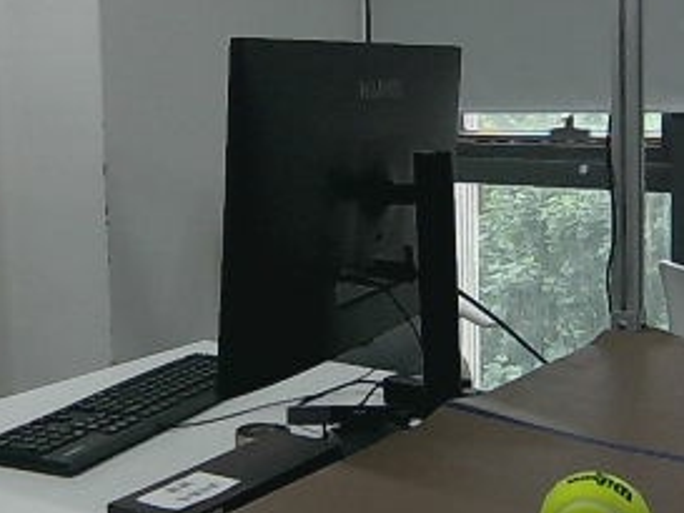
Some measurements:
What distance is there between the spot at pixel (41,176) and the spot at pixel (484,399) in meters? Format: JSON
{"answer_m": 1.47}
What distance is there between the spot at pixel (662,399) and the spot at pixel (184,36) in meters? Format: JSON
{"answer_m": 1.54}
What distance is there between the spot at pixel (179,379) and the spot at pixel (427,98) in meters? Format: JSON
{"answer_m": 0.49}
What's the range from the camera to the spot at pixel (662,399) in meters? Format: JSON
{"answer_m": 1.09}
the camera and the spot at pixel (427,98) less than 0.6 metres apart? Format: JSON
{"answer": false}
